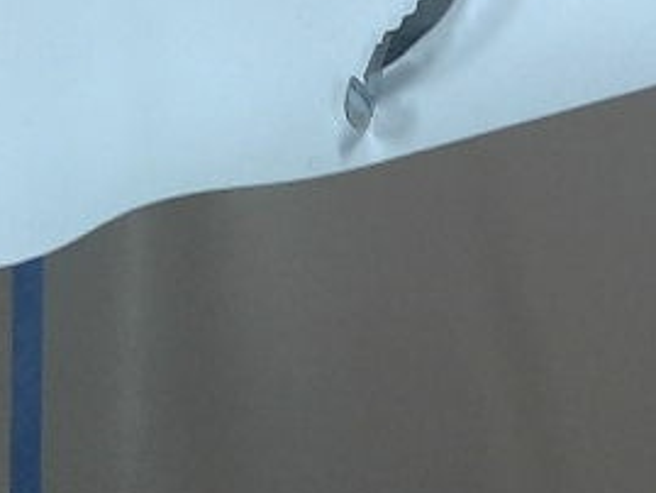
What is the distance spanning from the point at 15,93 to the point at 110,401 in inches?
9.86

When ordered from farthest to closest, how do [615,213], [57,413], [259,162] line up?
[259,162] > [57,413] > [615,213]

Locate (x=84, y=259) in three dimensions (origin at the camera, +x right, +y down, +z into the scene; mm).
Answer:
(-73, 4, 352)

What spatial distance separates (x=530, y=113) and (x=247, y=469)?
0.663 ft

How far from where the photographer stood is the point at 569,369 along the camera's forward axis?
291 millimetres

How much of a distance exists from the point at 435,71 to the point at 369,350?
0.609ft

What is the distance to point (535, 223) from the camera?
1.018ft

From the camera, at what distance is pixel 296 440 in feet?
1.011

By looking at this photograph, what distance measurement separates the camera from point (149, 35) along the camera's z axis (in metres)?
0.525

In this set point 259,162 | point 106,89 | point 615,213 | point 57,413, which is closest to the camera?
point 615,213

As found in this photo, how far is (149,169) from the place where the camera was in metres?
0.494

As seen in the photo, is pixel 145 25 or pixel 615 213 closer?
pixel 615 213

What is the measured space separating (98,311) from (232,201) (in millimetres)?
50

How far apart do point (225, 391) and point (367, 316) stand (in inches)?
1.74

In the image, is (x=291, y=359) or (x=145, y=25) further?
(x=145, y=25)

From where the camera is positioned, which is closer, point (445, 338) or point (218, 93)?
point (445, 338)

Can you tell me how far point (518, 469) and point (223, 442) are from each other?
81mm

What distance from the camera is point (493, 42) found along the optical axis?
46.2 cm

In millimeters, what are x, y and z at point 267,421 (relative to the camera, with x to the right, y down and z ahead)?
(-16, 47, 313)

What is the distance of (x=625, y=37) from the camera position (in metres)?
0.444

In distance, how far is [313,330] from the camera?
319mm

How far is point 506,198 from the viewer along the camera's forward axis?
1.038 ft

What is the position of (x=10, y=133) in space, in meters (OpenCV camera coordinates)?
(-0.143, -0.052, 0.528)
